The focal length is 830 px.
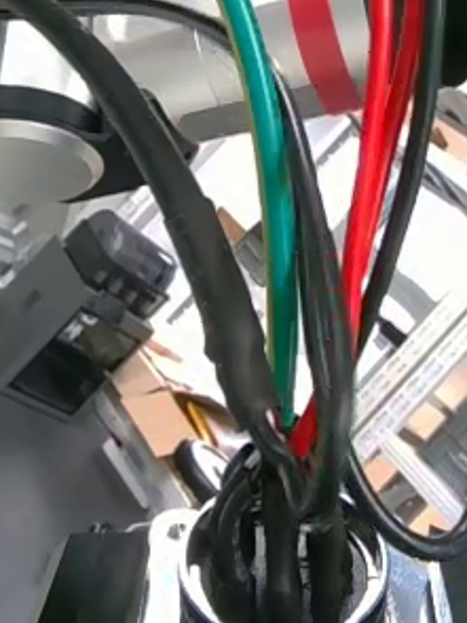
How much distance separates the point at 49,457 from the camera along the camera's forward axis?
106.52 inches

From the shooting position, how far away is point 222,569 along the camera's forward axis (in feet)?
0.34

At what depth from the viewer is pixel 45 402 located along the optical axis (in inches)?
116.72

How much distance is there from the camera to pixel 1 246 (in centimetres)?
302.9

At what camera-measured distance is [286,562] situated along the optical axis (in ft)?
0.33

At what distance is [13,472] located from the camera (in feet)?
8.12

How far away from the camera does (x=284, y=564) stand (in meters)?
0.10
